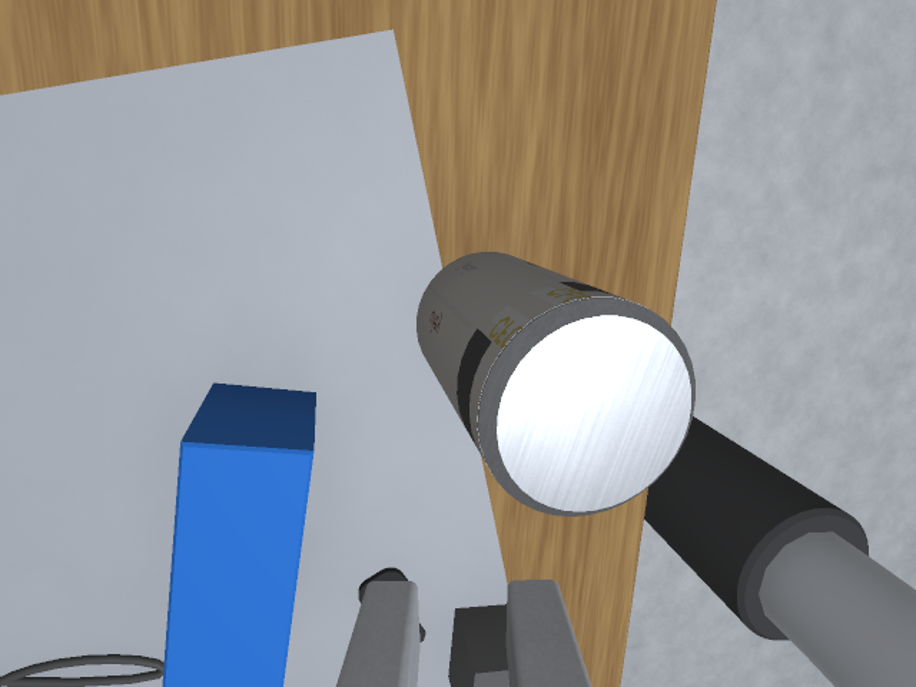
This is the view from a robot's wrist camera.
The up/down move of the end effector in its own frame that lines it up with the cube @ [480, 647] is seventeen centimetres down.
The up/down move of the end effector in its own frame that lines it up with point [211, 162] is six centimetres up.
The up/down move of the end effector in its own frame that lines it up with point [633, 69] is ten centimetres up.
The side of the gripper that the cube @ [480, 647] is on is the right.
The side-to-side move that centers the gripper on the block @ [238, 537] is eight centimetres left.
